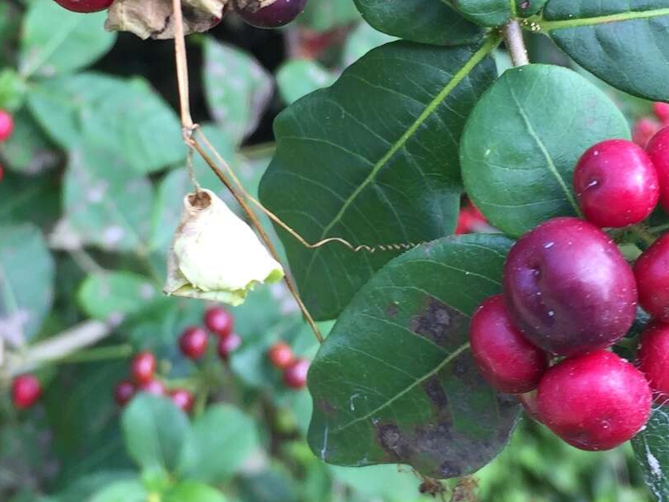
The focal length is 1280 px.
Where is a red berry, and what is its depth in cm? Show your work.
Position in the image: (569, 285)
Edge pixels: (532, 230), (607, 344)
Size in pixels = √((607 - 532)² + (344 - 230)²) = 136 px
Actual size ≈ 2.1 cm
Distance from the camera = focal length × actual size / size in pixels = 1280 × 2.1 / 136 = 19.8 cm
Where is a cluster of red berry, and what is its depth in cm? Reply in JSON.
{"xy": [608, 289], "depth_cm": 19.3}
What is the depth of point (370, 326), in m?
0.224
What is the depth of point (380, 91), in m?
0.247
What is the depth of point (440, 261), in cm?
22.0
